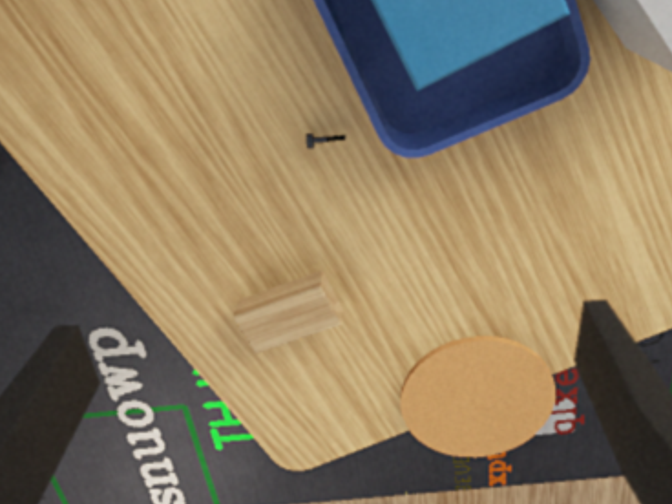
Measured from the camera, the bolt at (322, 139) is 0.263 meters away.
The actual distance between the tray at (479, 84) and the bolt at (322, 139) is close to 0.074 meters.
Comparing how far the tray at (479, 84) and the surface at (364, 468) are from the camera, the nearer is the tray at (479, 84).
